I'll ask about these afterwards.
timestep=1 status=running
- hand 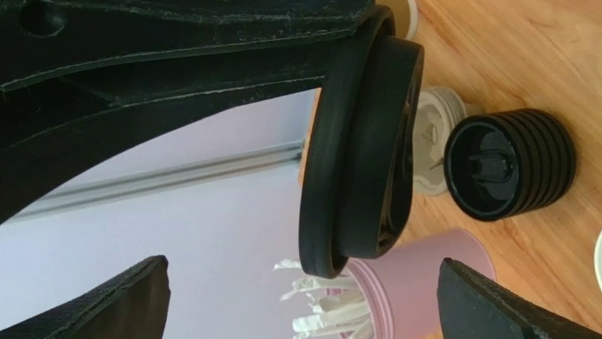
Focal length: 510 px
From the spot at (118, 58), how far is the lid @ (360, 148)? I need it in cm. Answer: 6.5
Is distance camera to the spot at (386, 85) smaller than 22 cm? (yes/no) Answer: yes
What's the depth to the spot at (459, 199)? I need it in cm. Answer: 45.3
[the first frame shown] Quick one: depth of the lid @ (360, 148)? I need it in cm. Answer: 13.1
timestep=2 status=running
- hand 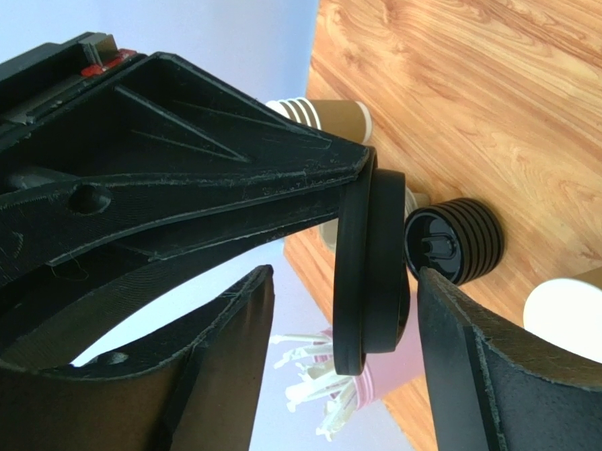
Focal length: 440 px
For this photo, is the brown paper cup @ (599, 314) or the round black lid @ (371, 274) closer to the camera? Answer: round black lid
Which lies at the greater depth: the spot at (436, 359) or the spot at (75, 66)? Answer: spot at (75, 66)
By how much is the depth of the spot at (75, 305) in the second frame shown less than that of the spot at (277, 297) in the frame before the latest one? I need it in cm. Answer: 67.5
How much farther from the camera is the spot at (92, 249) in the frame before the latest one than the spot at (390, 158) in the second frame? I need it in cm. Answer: 23.5
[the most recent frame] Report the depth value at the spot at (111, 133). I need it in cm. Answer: 14.2
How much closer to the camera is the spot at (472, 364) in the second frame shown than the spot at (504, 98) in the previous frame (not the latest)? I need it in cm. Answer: 40.9
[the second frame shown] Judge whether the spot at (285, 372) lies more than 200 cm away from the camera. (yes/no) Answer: no
